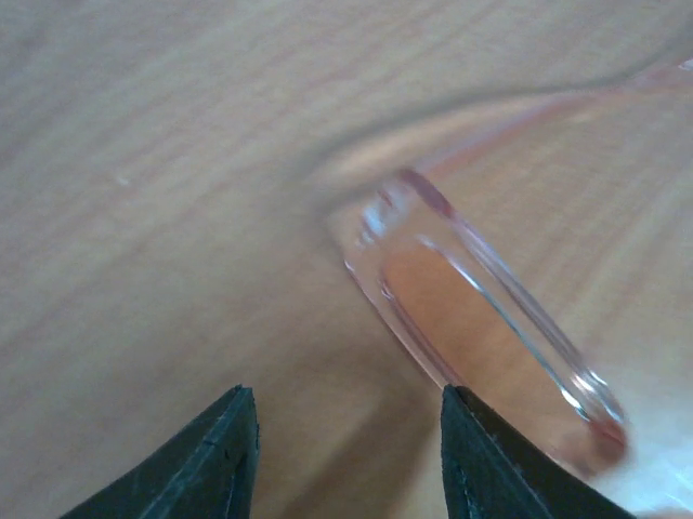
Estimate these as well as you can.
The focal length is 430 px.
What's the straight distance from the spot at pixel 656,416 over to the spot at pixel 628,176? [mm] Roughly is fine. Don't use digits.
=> sixty-four millimetres
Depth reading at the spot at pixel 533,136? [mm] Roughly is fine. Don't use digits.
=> one hundred eighteen millimetres
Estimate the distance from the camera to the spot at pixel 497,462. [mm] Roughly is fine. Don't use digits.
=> sixty-two millimetres
